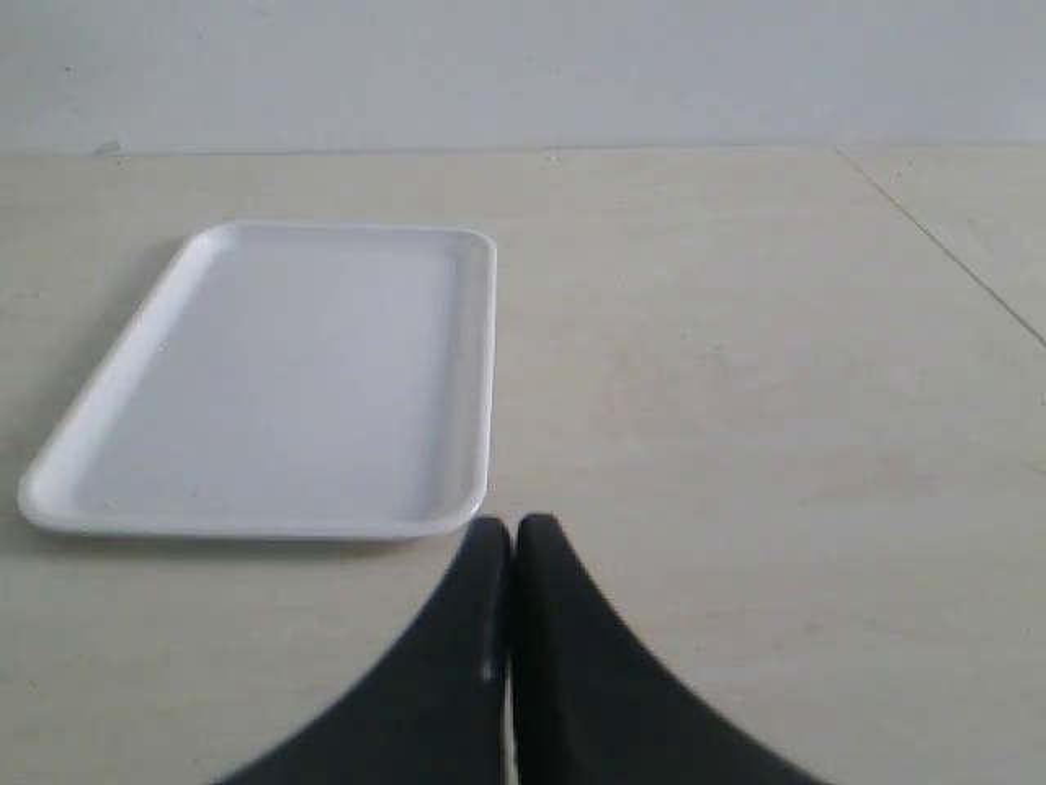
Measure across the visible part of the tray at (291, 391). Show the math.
Real size: about 19.5 cm
Edge pixels: (94, 377), (491, 385)
Size in the image = sqrt((491 - 94)^2 + (385 - 377)^2) = 397 px
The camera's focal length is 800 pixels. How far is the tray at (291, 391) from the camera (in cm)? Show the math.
Depth = focal length * real size / size in the image = 800 * 19.5 / 397 = 39.3 cm
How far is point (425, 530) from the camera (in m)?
0.328
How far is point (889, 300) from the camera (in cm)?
49.9
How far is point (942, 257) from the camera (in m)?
0.544
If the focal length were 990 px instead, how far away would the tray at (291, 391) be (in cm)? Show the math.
Depth = focal length * real size / size in the image = 990 * 19.5 / 397 = 48.6 cm
